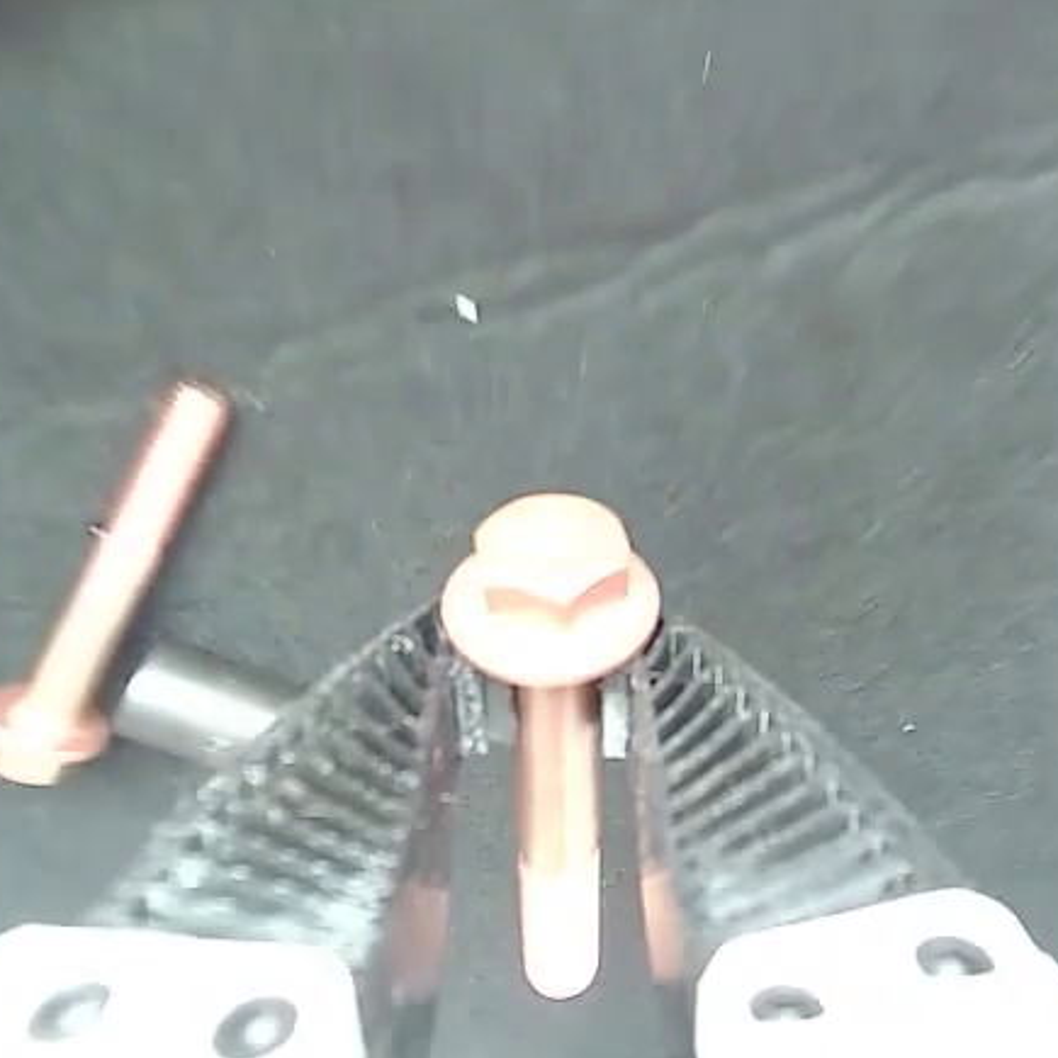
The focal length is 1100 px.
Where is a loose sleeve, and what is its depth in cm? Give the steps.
Pixel: (205, 694)
Endpoints: (188, 759), (221, 660)
Size in pixels = √((221 - 188)² + (759 - 660)²) = 104 px
Real size ≈ 1.8 cm
Distance = focal length · real size / size in pixels = 1100 · 1.8 / 104 = 19.0 cm
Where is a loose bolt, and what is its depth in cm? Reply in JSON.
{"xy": [100, 589], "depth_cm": 18.5}
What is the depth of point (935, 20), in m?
0.189
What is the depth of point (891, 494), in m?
0.213
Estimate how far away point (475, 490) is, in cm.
20.1
